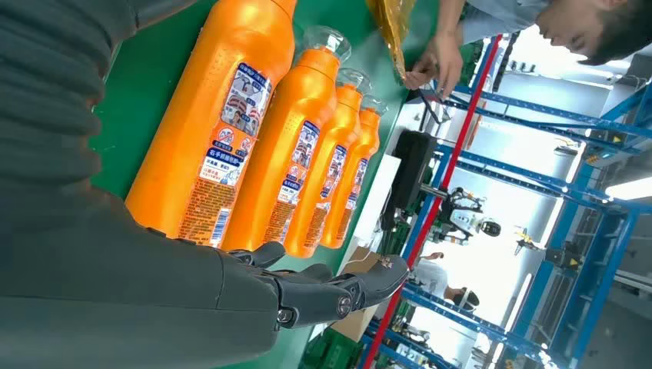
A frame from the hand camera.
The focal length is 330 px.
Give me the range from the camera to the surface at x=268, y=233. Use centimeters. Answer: Approx. 38.4cm
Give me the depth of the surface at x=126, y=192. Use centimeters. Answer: Approx. 27.1cm
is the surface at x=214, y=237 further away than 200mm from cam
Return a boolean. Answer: True
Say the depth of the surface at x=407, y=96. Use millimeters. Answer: Approx. 947mm
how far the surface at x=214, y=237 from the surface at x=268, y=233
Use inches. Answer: Approx. 4.0in
